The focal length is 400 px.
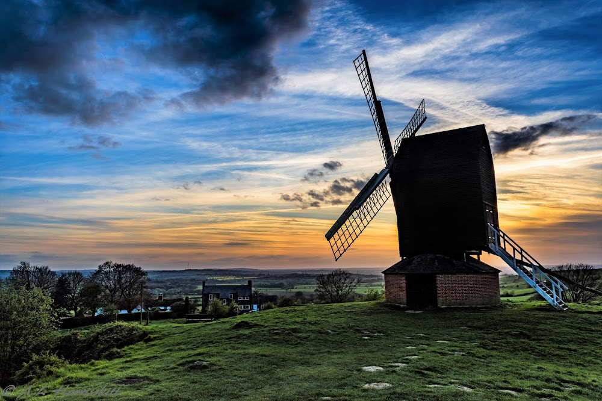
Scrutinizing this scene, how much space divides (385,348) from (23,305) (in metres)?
20.0

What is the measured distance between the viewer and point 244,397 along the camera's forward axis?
32.4 ft

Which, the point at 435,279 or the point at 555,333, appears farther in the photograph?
the point at 435,279

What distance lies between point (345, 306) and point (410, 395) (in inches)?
693

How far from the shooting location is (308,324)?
19984 millimetres

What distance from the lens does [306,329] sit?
18828 mm

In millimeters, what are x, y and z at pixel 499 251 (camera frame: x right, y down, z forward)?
(12814, 3286, 25719)

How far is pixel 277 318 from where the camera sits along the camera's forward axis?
2244 centimetres

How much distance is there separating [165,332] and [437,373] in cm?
1625

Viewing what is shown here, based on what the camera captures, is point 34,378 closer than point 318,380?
No

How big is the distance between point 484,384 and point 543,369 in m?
3.28

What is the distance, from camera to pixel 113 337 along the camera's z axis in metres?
20.8

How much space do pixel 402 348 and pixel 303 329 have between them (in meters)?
5.27

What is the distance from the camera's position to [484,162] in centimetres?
2741

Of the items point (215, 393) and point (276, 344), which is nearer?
point (215, 393)

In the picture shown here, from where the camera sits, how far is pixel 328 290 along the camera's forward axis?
2391 inches

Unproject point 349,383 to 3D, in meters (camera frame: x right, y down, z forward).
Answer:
(1.29, 4.89, 10.62)

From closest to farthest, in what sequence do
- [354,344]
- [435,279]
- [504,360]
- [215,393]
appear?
[215,393] < [504,360] < [354,344] < [435,279]

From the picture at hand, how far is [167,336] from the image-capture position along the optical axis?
21.5 metres

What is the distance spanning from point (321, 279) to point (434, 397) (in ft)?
171

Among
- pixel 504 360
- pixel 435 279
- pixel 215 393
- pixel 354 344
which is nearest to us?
pixel 215 393

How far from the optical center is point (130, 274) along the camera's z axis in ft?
239

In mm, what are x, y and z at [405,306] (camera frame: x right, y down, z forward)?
(6600, 6676, 25156)
